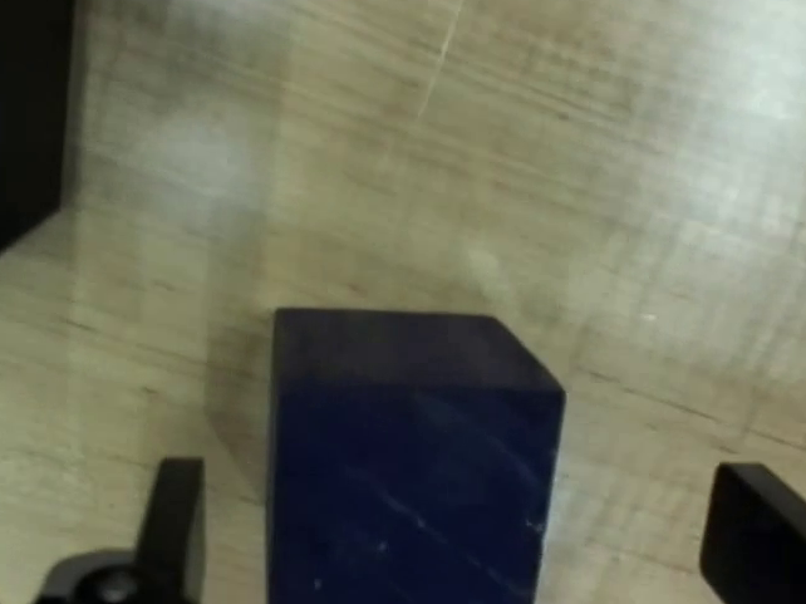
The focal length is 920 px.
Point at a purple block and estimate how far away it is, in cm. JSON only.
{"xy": [413, 514], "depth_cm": 16.2}
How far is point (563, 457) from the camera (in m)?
0.217
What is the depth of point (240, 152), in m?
0.192
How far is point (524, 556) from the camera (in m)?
0.165
